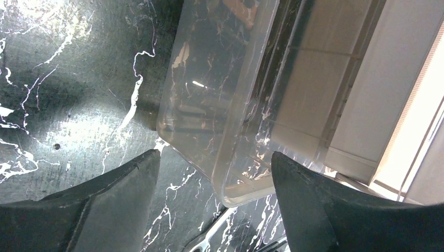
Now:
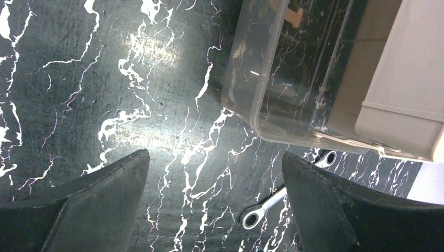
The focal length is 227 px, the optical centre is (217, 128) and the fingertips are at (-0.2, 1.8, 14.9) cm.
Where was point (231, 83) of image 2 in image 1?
[169, 102]
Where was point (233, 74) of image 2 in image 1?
[173, 90]
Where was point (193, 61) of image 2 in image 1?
[112, 74]
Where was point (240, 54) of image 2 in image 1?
[181, 63]
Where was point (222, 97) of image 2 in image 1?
[158, 123]
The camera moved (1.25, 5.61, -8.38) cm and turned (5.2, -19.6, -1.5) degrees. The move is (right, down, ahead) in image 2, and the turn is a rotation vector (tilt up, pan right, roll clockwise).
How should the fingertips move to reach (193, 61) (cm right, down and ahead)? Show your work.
Same point in image 1: (112, 74)
Lens distortion: small
Corrected for the turn = (112, 74) rotated by (-5.2, 19.6, 1.5) degrees = (198, 98)
Disparity in y = 98 - 61 = 37 px
Pixels from centre = 98 - 128 = -30 px
Depth = (focal length * move down - pixels from centre * move ahead) / disparity = (227 * 5.61 - (-30) * (-8.38)) / 37 = (1273.47 - 251.4) / 37 = 1022.07 / 37 = 27.6 cm
Right of the camera = (x - centre x) * depth / focal length = (193 - 217) * 27.6 / 227 = -2.9 cm
Down from the camera = (y - centre y) * depth / focal length = (61 - 128) * 27.6 / 227 = -8.1 cm
From the fingertips = (right, down, depth) - fingertips = (-2.9, -8.1, 27.6) - (-0.2, 1.8, 14.9) = (-2.7, -9.9, 12.7) cm
Between the fingers? no
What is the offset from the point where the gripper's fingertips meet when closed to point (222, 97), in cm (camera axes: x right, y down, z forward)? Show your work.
Same point in image 1: (158, 123)
Lens distortion: small
Corrected for the turn = (158, 123) rotated by (-5.2, 19.6, 1.5) degrees = (237, 143)
Disparity in y = 143 - 97 = 46 px
Pixels from centre = 143 - 128 = 15 px
Depth = (focal length * move down - pixels from centre * move ahead) / disparity = (227 * 5.61 - 15 * (-8.38)) / 46 = (1273.47 - (-125.7)) / 46 = 1399.17 / 46 = 30.4 cm
Right of the camera = (x - centre x) * depth / focal length = (222 - 217) * 30.4 / 227 = 0.7 cm
Down from the camera = (y - centre y) * depth / focal length = (97 - 128) * 30.4 / 227 = -4.2 cm
From the fingertips = (right, down, depth) - fingertips = (0.7, -4.2, 30.4) - (-0.2, 1.8, 14.9) = (0.9, -6.0, 15.5) cm
Between the fingers? no
